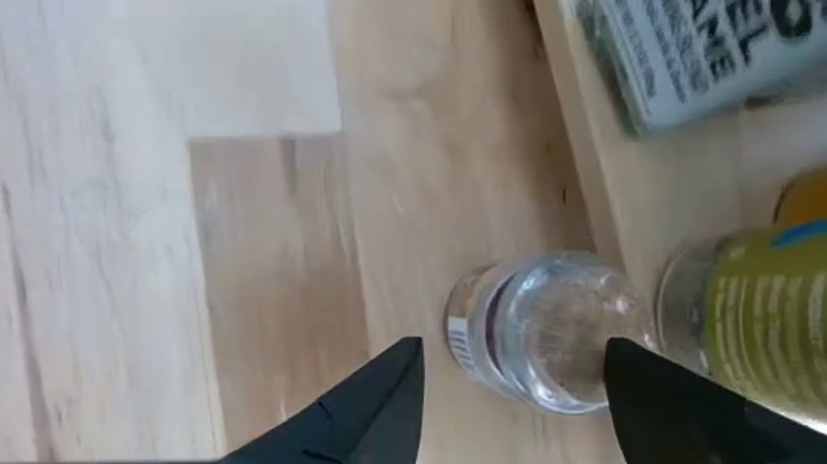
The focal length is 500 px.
Please check if the fingers are aligned to the small jar located at [539, 311] within 2 centimeters.
a: Yes
b: No
a
Distance of the small jar located at [539, 311] from the lens?
a: 11.5 centimeters
b: 23.3 centimeters
c: 2.8 centimeters
d: 5.7 centimeters
a
which direction should the robot hand go, and how much, to face the green-lidded jar located at [807, 309] straight on
a: left by 5.3 centimeters and up by 1.6 centimeters
b: right by 5.3 centimeters and up by 1.6 centimeters
b
